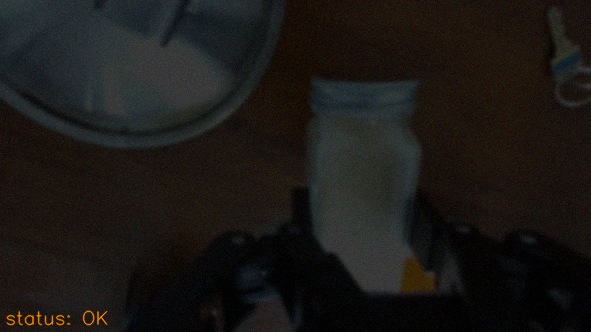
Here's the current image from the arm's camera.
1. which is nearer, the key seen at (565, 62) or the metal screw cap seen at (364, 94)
the metal screw cap
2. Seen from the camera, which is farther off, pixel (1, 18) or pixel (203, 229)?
pixel (203, 229)
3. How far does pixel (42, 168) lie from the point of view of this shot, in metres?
0.246 metres
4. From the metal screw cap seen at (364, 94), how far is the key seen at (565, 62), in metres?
0.188 metres
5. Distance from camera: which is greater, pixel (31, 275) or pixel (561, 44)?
pixel (31, 275)
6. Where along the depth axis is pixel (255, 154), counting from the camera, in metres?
0.255 metres
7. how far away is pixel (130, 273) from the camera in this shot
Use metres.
0.290 metres
